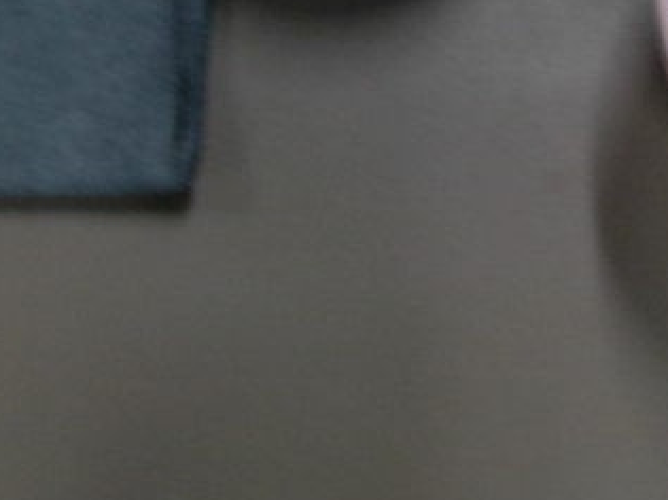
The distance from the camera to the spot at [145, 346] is 37.6 cm.
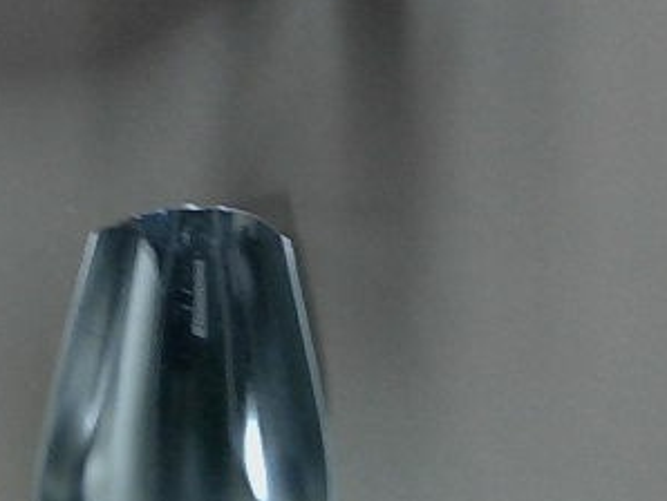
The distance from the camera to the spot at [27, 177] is 36.0 cm.
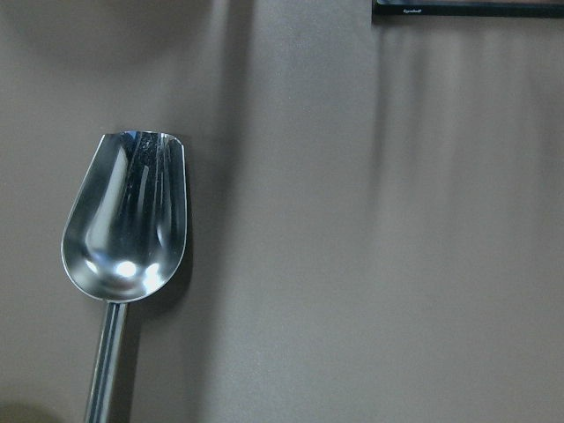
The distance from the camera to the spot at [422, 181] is 35.8 cm.
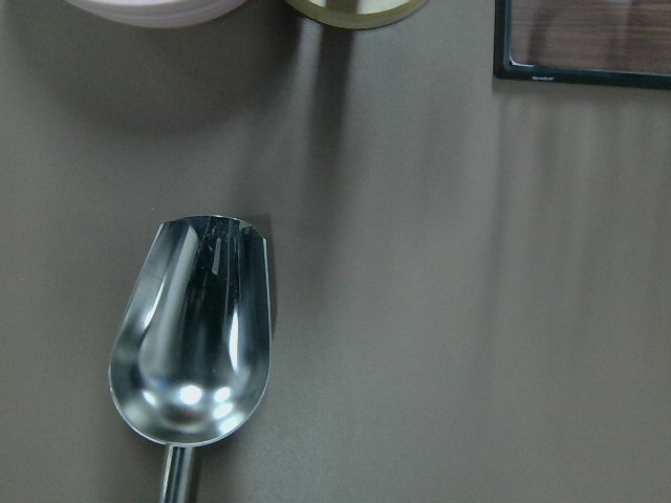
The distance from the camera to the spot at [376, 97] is 34.6 cm.
